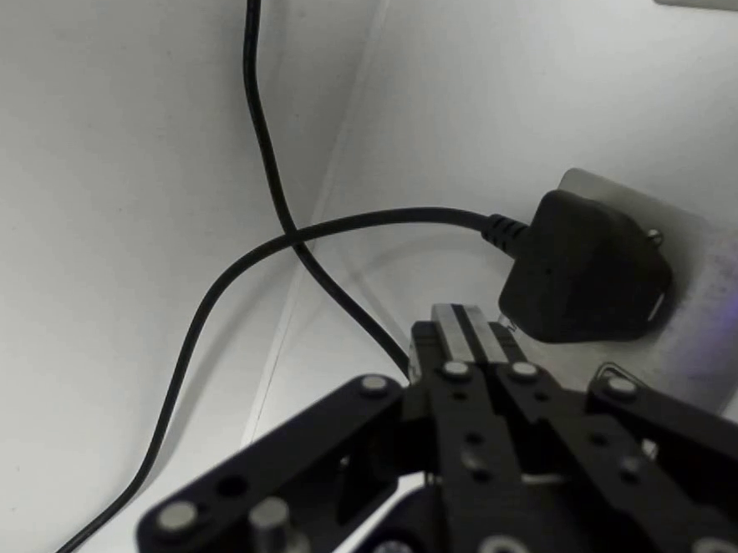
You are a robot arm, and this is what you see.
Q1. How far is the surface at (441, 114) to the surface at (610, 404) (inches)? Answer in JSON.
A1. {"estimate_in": 7.7}

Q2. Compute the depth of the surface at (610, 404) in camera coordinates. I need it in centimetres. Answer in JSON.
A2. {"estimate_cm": 11.7}

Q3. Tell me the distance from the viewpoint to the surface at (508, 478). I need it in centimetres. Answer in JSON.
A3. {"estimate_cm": 8.6}

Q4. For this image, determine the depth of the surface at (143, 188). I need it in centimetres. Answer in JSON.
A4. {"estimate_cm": 30.4}

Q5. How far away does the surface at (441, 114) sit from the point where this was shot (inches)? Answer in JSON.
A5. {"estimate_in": 11.1}

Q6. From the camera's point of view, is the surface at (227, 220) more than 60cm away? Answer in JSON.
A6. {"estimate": false}

